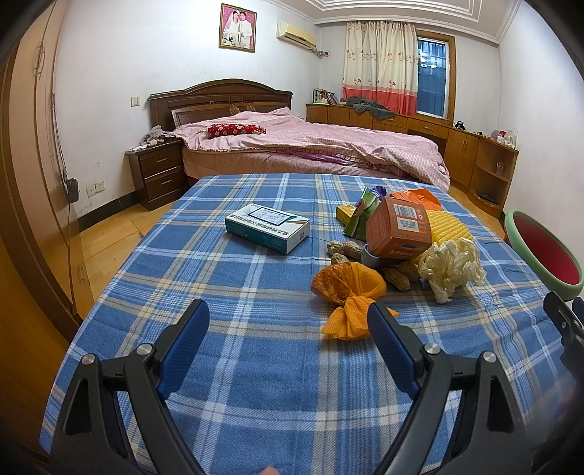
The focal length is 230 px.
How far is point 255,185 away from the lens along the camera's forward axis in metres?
0.406

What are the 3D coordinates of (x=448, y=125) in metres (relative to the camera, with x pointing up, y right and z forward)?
(1.726, 2.364, 2.374)

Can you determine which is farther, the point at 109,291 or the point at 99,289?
the point at 99,289

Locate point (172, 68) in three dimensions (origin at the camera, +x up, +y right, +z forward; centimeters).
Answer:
(164.8, -111.6, 143.6)

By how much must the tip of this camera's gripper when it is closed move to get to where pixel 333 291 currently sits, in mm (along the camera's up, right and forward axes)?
(-3, 34, 36)

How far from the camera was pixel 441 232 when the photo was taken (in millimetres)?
201

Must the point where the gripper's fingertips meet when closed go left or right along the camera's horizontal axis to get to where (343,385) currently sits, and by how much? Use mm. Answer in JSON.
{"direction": "right", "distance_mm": 34}

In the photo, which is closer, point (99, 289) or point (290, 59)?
point (99, 289)

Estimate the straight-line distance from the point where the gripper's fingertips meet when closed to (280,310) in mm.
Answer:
44

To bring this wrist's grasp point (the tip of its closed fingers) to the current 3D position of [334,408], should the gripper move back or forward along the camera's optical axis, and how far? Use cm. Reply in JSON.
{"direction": "back", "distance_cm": 2.8}

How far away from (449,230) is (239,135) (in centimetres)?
154.8

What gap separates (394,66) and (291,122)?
2.032m

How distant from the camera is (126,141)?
1.428 meters

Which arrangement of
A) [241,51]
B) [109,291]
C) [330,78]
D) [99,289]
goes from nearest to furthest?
[109,291] < [99,289] < [241,51] < [330,78]

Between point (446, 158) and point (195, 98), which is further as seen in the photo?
point (446, 158)

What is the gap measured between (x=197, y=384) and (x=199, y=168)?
5.566 feet

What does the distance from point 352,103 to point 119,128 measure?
3138 mm

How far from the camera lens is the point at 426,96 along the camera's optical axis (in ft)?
8.007

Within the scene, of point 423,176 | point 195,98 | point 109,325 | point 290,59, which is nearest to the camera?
point 109,325

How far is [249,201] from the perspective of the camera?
0.349 metres

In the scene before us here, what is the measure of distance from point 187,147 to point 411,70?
3.250 meters

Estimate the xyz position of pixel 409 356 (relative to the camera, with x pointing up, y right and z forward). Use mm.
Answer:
(-41, 43, 64)

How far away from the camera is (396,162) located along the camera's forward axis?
2.673 ft

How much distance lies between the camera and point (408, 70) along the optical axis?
225.4 cm

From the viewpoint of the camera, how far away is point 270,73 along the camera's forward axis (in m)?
2.422

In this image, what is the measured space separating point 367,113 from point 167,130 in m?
2.671

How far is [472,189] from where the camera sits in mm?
2030
